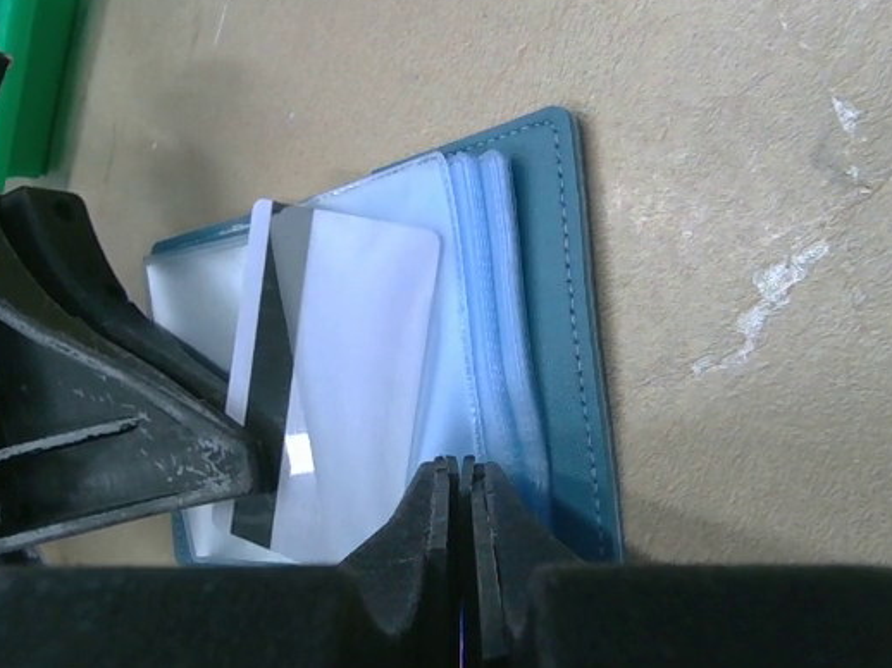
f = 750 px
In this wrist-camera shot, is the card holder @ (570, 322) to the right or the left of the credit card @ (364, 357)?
Right.
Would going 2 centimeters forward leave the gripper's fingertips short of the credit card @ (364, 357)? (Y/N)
Y.
